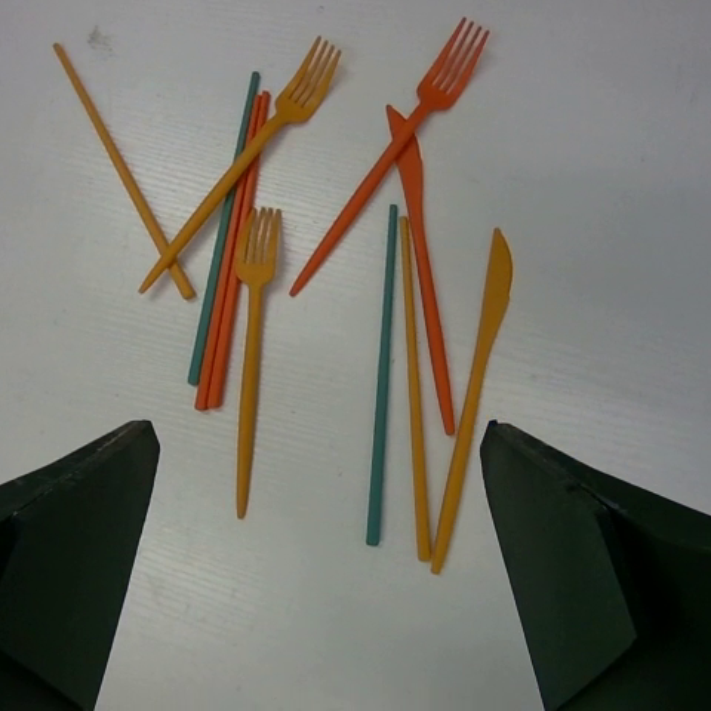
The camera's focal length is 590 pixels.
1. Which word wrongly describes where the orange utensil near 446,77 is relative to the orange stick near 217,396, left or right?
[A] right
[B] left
B
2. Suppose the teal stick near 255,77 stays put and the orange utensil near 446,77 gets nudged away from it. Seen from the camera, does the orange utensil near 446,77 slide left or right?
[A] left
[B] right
B
